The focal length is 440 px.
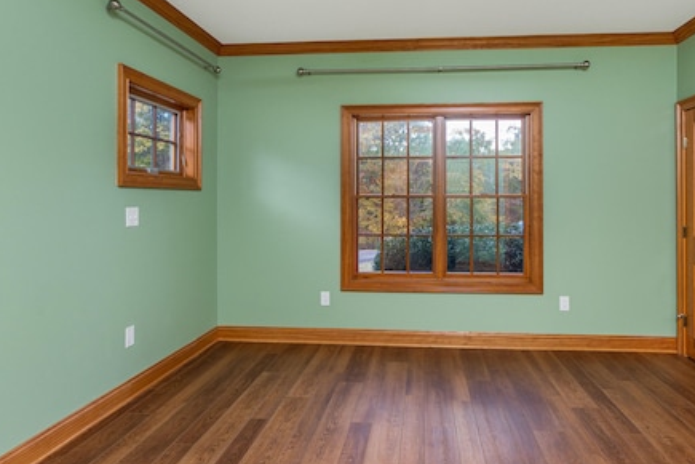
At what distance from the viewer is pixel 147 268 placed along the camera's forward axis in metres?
3.08

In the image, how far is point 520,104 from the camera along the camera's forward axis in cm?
354

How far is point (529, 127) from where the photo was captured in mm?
3575

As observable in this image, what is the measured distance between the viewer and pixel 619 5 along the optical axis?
111 inches

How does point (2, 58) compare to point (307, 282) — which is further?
point (307, 282)

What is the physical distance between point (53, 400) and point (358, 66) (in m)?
3.09

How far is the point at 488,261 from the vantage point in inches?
148

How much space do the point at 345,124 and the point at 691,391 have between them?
3175 mm

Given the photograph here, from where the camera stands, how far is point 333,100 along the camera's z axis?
3.80 m

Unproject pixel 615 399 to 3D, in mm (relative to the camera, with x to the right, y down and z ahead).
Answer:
(1697, 1044, 2712)

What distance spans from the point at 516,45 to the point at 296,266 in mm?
2685

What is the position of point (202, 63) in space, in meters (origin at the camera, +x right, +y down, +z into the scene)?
(-1.15, -1.36, 3.51)

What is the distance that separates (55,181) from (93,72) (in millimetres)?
679

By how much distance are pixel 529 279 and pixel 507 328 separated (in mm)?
461

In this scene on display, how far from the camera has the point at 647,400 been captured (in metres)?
2.68

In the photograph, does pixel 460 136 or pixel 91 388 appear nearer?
pixel 91 388

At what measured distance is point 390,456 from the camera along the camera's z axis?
221 centimetres

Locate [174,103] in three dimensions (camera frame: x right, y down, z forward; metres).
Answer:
(-1.32, -1.00, 3.41)

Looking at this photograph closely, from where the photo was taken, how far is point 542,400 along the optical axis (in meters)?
2.73

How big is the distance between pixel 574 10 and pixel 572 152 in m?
1.13

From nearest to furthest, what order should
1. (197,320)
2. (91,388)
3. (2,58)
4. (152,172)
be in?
(2,58)
(91,388)
(152,172)
(197,320)

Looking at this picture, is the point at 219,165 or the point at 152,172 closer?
the point at 152,172

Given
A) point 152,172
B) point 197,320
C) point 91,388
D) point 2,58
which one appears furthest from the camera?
point 197,320
